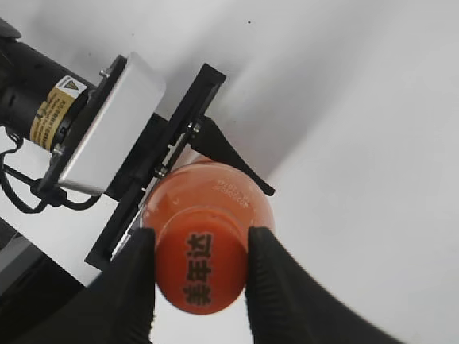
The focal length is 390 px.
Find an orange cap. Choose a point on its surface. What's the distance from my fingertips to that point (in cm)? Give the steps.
Where the fingertips would meet: pixel (203, 257), depth ≈ 12.1 cm
Orange cap: pixel (200, 250), depth ≈ 11.0 cm
Forward = object depth − fingertip depth = 11.0 − 12.1 = -1.1 cm
Right of the fingertips ≈ -0.1 cm
Down from the fingertips ≈ -0.4 cm
Total distance = √(forward² + right² + down²) = √((-1.1)² + (-0.1)² + (-0.4)²) = 1.2 cm
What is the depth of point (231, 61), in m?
0.345
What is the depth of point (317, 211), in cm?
35.0
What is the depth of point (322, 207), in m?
0.349
